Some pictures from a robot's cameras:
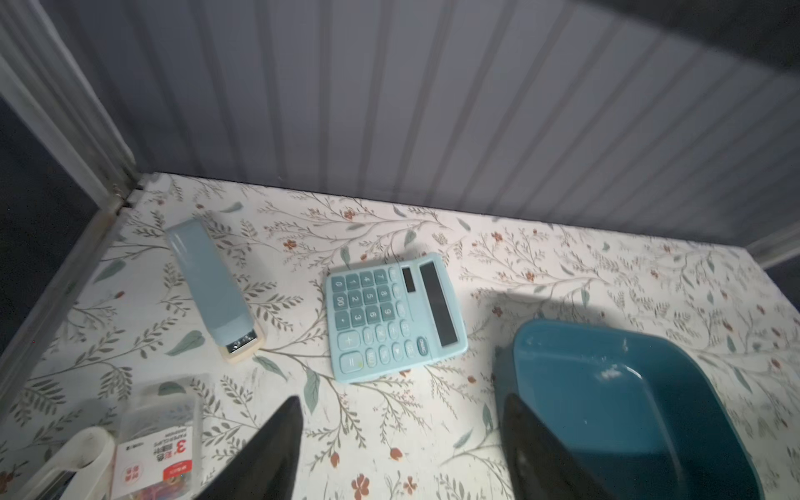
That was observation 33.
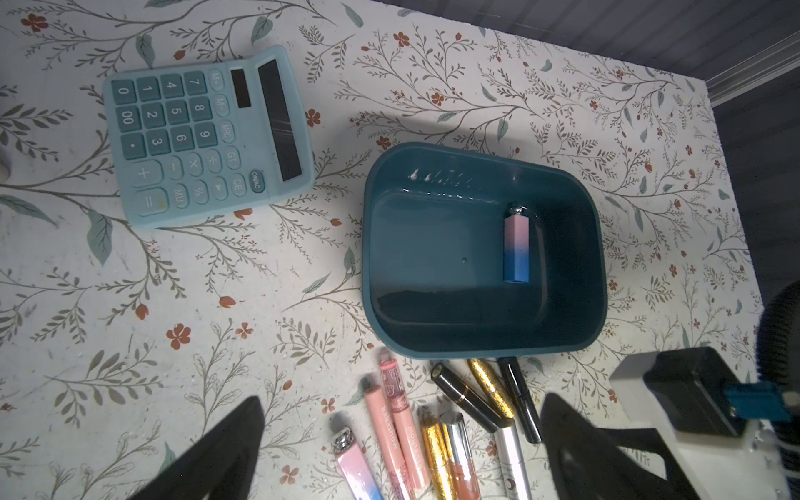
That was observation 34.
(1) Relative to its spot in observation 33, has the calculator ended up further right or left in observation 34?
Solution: left
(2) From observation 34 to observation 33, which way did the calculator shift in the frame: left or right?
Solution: right
